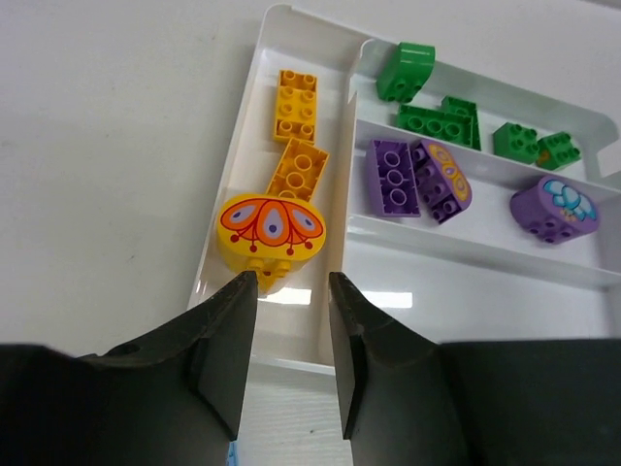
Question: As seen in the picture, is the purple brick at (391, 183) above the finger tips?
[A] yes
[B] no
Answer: [A] yes

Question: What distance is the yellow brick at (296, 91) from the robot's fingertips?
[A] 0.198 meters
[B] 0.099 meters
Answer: [A] 0.198 meters

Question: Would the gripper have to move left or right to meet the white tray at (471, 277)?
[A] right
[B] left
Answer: [A] right

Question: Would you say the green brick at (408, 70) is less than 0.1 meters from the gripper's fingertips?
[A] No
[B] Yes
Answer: [A] No

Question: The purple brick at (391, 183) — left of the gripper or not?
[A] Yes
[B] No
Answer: [B] No

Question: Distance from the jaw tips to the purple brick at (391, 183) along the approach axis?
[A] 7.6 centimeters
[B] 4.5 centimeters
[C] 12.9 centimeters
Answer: [C] 12.9 centimeters

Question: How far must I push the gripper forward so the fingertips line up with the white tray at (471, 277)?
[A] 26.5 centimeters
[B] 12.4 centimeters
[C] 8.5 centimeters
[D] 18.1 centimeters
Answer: [C] 8.5 centimeters

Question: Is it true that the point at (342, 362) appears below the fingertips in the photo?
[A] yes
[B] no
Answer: [A] yes

